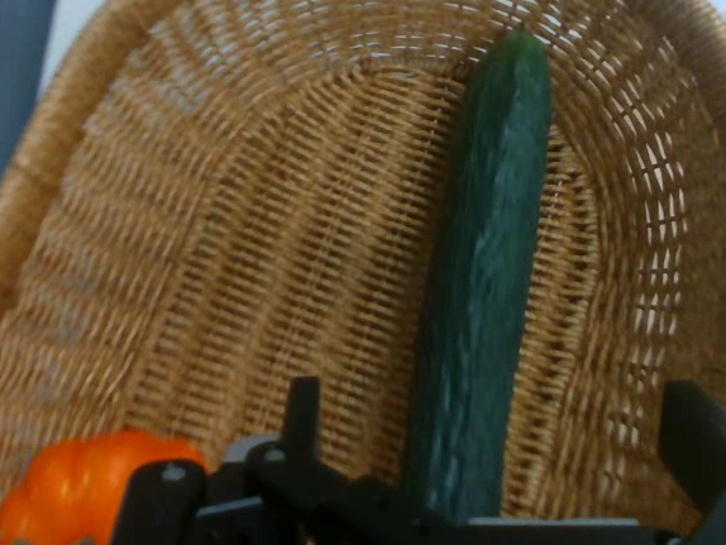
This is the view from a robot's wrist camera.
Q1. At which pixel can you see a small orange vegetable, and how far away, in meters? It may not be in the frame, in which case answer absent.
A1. 81,497, 0.262 m

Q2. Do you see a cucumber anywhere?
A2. yes

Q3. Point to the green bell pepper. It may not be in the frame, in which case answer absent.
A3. absent

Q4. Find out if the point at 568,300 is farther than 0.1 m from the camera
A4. yes

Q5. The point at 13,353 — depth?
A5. about 0.300 m

